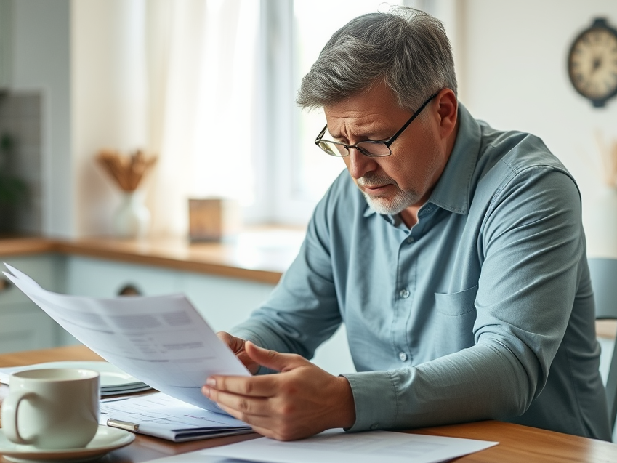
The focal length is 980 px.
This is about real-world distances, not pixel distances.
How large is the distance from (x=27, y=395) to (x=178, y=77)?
7.89 feet

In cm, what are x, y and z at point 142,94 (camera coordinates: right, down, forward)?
(-60, -49, 351)

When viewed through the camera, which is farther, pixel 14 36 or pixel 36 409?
pixel 14 36

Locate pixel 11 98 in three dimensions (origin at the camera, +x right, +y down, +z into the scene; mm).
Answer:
(-1122, -502, 3676)

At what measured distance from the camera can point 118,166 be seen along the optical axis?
335cm

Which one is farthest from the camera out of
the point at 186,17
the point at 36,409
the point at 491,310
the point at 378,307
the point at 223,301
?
the point at 186,17

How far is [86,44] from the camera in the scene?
11.1 ft

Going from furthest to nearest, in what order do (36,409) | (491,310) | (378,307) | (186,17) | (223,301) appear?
(186,17) → (223,301) → (378,307) → (491,310) → (36,409)

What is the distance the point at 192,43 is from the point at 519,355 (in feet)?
7.44

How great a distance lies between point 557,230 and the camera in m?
1.47

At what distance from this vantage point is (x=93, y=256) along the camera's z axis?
3246mm

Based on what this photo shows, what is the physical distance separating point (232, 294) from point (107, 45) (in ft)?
3.82

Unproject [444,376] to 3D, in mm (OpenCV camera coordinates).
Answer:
(176, 189, 1270)

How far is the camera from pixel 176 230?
3.51m

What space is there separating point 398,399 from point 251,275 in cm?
145

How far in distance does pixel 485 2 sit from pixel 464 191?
1.52m

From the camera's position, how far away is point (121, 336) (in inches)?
45.6

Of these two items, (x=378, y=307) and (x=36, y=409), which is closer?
(x=36, y=409)

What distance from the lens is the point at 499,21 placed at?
2957 mm

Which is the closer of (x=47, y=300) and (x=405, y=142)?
(x=47, y=300)

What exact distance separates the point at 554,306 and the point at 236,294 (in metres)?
1.48

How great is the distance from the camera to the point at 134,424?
1241 millimetres

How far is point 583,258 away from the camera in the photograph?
1627 mm
